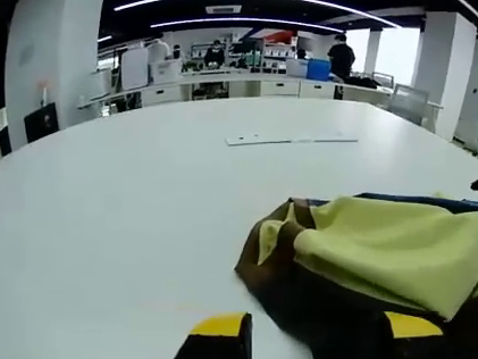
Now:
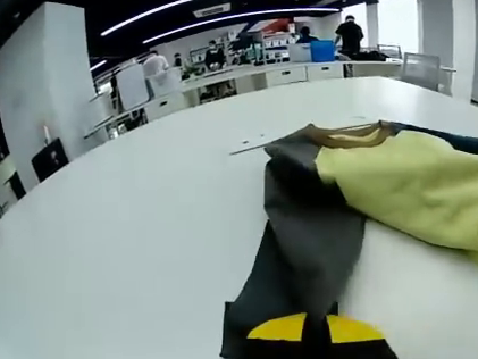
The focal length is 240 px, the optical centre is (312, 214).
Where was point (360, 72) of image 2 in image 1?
[350, 96]
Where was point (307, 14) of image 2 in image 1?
[311, 30]
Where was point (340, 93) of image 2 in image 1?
[327, 113]
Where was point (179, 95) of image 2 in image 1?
[177, 87]
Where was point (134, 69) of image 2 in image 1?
[140, 51]
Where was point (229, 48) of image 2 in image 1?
[230, 49]
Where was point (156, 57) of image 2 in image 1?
[160, 43]
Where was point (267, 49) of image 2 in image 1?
[266, 57]
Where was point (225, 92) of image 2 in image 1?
[217, 92]
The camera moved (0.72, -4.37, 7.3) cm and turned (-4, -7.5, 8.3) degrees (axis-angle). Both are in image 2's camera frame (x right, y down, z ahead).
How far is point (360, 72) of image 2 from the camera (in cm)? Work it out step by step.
Match in image 1: (350, 96)
Lens distortion: too large to triangulate
Depth by eye ≈ 299.6 cm
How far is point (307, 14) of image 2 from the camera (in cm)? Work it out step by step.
Match in image 1: (311, 30)
Lens distortion: too large to triangulate
Depth by eye ≈ 501.4 cm
